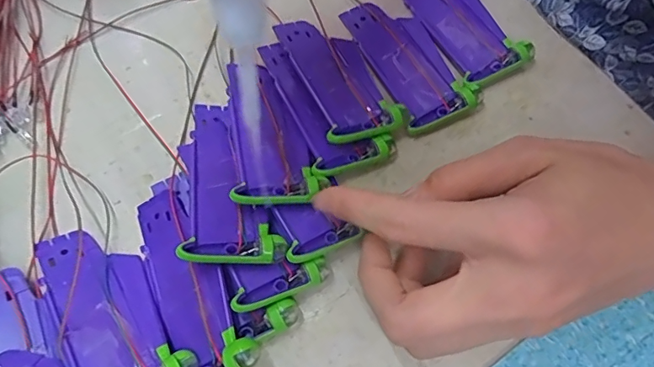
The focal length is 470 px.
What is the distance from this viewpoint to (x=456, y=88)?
0.807ft

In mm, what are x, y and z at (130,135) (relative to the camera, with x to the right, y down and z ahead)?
(-101, -25, 251)

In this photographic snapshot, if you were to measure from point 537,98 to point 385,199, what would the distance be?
127mm

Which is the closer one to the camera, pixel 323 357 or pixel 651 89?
pixel 323 357

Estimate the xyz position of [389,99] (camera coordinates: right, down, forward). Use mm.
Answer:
(32, -43, 241)

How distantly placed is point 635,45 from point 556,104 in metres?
0.15

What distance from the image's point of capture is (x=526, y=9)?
27.2 centimetres

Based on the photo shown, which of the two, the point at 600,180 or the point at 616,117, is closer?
the point at 600,180

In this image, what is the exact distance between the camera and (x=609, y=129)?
242 mm

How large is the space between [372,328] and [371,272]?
0.112 feet

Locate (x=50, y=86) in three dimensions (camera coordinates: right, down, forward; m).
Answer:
(-0.147, -0.052, 0.261)

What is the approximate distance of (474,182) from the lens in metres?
0.19

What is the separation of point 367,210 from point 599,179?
85 millimetres

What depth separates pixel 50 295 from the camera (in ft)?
0.68

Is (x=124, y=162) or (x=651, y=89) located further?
(x=651, y=89)

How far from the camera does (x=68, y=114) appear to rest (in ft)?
0.84

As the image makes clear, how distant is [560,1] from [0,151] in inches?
15.68

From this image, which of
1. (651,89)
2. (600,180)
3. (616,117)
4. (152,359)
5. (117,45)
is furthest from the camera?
(651,89)

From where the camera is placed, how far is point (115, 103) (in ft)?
0.85

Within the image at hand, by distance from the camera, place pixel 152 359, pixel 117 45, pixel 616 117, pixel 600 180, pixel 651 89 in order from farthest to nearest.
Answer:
1. pixel 651 89
2. pixel 117 45
3. pixel 616 117
4. pixel 152 359
5. pixel 600 180

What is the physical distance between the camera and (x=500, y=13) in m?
0.27

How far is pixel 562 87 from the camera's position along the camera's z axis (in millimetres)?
253

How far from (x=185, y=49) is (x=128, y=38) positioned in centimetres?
3.3
